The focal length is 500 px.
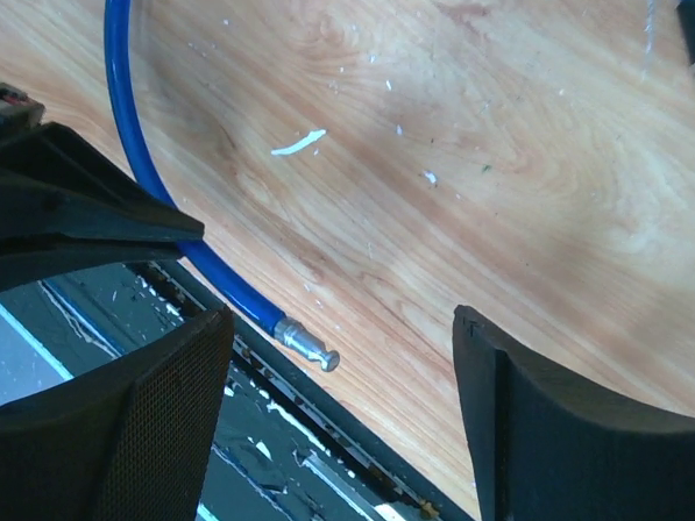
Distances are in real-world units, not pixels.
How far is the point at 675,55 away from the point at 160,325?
0.317m

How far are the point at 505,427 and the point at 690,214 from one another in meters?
0.153

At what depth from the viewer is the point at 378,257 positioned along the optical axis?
0.255 metres

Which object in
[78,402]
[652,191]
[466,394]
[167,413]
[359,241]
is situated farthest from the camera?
[359,241]

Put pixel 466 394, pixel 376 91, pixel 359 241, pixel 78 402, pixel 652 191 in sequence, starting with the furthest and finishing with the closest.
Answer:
pixel 359 241, pixel 376 91, pixel 652 191, pixel 466 394, pixel 78 402

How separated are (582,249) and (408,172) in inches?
3.35

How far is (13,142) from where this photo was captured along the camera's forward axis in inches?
7.14

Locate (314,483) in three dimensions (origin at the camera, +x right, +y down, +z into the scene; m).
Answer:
(-0.020, 0.139, 0.315)

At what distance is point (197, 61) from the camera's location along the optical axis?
270 mm

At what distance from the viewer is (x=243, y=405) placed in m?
0.323

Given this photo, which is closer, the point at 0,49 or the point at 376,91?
the point at 376,91

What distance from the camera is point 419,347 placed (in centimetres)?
25.8

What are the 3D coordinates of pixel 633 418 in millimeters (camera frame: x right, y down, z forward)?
(39, 21, 66)

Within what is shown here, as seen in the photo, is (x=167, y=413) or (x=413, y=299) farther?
(x=413, y=299)

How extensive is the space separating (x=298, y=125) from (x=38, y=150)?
0.375 feet

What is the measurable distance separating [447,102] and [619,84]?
0.226ft

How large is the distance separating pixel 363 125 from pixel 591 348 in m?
0.147

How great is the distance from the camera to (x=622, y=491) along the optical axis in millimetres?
54

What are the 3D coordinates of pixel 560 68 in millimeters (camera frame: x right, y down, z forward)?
(86, -78, 197)

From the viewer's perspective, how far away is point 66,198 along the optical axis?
0.181 meters

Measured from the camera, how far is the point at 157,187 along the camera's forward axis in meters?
0.262

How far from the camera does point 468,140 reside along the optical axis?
0.221 metres

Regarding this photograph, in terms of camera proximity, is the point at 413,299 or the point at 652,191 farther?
the point at 413,299
